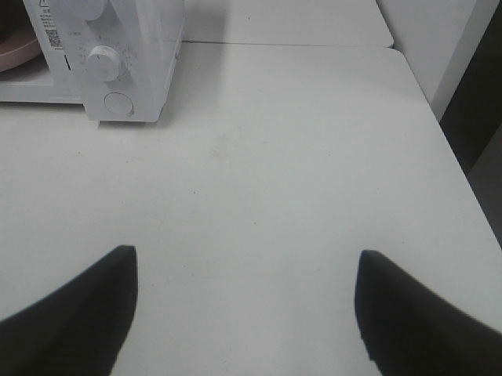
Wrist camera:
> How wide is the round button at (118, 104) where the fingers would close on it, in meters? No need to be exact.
0.03 m
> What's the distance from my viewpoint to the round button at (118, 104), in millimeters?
506 mm
